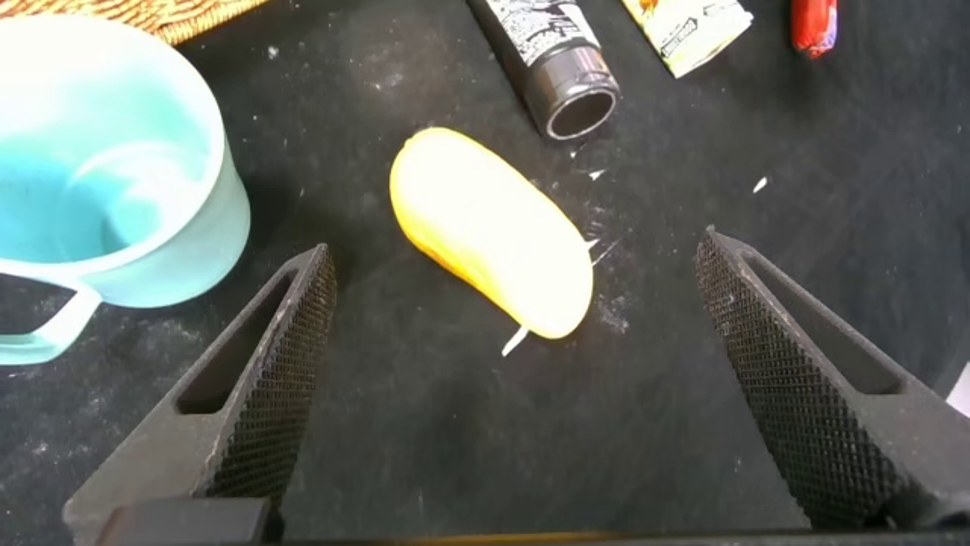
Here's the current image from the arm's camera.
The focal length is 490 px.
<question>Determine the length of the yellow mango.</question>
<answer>About 0.115 metres.</answer>
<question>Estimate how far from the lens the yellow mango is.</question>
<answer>About 0.222 metres.</answer>
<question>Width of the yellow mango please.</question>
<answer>About 0.056 metres.</answer>
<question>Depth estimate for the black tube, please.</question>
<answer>About 0.268 metres.</answer>
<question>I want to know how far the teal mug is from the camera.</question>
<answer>About 0.221 metres.</answer>
